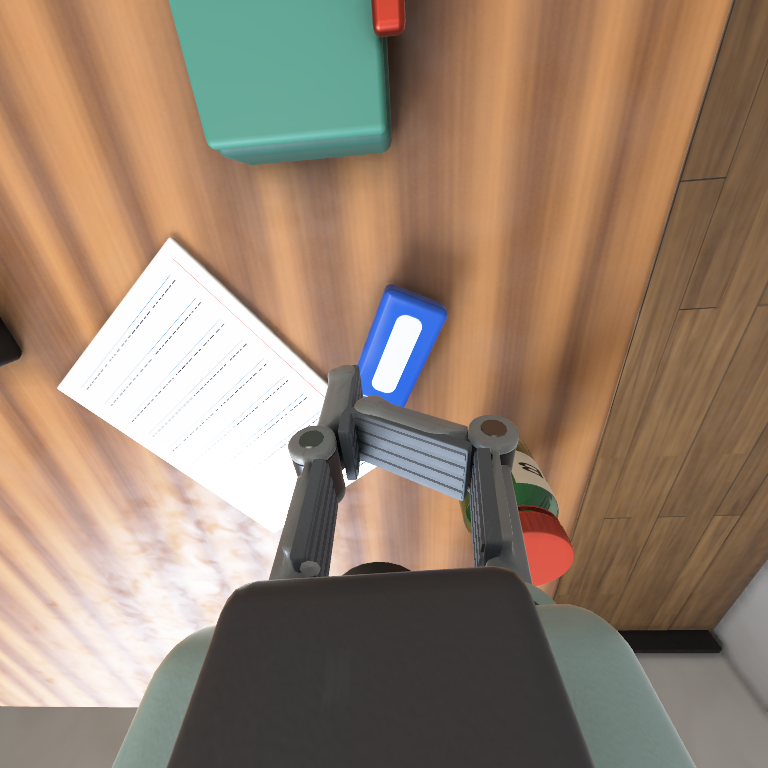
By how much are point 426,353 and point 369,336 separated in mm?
42

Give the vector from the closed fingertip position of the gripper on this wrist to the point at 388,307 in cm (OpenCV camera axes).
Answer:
(0.3, -5.9, 7.9)

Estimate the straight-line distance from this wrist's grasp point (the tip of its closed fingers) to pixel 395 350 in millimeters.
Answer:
99

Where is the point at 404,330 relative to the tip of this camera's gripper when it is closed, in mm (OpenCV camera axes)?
(14, -45, 86)

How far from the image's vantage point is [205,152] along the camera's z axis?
19.7cm

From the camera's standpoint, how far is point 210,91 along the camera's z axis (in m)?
0.144

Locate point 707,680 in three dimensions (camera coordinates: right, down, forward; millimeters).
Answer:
(1620, 1485, 1630)

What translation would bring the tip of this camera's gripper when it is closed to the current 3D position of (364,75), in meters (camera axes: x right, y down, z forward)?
(-0.008, -0.142, 0.004)

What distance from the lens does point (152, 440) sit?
0.300 m

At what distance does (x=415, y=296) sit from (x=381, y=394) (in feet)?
0.249

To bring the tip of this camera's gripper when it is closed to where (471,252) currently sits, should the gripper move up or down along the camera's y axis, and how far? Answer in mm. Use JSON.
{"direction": "up", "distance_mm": 98}

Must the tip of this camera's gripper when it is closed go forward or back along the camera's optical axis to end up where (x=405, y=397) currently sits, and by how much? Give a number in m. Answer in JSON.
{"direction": "forward", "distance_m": 0.111}

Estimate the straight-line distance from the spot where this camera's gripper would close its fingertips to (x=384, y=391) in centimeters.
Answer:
10.9

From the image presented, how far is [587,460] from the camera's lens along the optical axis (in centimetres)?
30.2

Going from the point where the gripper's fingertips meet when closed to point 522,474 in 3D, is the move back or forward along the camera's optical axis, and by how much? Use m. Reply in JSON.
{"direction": "forward", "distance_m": 0.100}

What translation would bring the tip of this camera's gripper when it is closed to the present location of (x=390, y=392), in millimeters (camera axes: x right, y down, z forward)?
(5, -2, 109)

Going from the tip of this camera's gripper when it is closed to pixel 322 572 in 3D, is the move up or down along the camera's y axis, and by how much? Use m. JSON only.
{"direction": "down", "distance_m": 0.039}

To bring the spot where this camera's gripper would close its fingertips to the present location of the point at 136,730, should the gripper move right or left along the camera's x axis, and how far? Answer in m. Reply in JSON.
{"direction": "left", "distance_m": 0.031}

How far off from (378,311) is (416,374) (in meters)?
0.054

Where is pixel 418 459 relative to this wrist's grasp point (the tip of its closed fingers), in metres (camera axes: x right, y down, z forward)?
(0.011, 0.016, -0.027)
